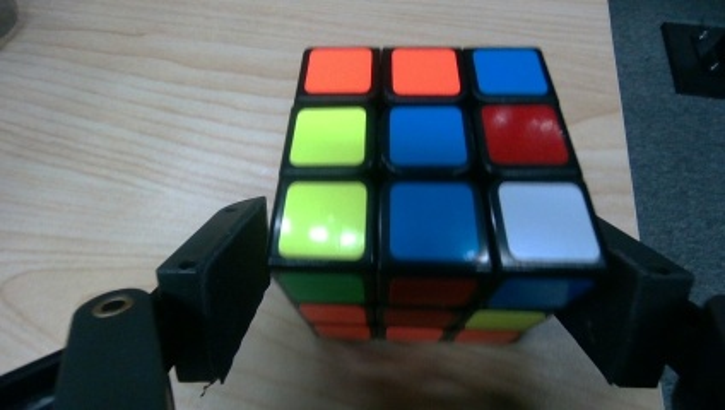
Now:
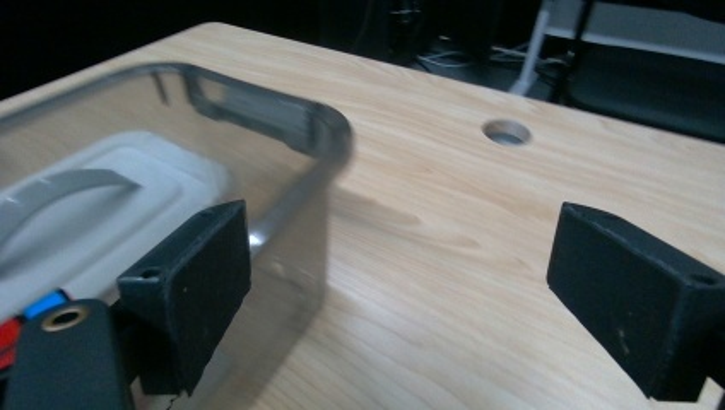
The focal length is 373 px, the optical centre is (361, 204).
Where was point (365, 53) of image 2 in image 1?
out of view
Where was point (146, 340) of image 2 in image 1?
on the gripper
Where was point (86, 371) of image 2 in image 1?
on the gripper
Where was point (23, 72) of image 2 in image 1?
out of view
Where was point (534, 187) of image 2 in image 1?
out of view
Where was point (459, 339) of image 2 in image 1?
[187, 20]
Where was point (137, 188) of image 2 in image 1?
out of view
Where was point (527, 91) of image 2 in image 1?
out of view
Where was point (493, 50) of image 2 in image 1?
out of view
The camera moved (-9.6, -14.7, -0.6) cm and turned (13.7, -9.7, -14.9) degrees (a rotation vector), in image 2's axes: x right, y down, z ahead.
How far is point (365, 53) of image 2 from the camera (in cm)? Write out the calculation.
Match in image 1: out of view, so can't triangulate
Depth by eye: about 167.6 cm
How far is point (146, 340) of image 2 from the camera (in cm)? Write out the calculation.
Match in image 1: it moves with the camera, so can't triangulate
Depth by eye: about 6.2 cm
